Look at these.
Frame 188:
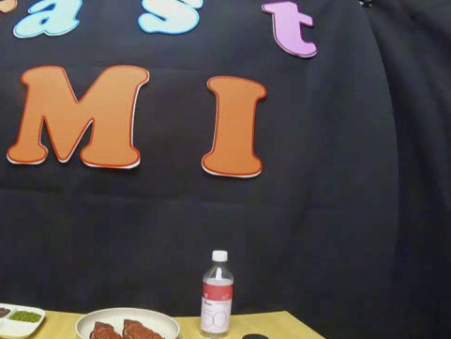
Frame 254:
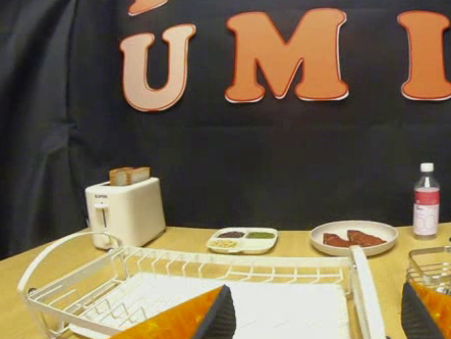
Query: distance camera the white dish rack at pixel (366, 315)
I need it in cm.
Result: 23
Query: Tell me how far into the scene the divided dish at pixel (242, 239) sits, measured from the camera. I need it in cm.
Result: 75
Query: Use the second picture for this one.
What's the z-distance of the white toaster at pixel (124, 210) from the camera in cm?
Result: 70
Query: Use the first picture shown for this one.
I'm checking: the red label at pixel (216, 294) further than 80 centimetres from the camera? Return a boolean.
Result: false
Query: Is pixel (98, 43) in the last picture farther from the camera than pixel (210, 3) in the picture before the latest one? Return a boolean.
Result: true
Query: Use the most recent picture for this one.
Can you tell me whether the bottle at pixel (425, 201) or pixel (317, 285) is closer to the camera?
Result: pixel (317, 285)
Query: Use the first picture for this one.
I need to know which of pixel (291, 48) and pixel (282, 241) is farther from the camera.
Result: pixel (291, 48)
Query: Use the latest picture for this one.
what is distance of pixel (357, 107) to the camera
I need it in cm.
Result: 82
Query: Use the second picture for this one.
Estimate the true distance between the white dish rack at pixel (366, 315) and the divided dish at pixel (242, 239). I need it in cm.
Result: 53
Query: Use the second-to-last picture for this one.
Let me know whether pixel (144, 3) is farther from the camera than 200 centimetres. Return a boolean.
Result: false
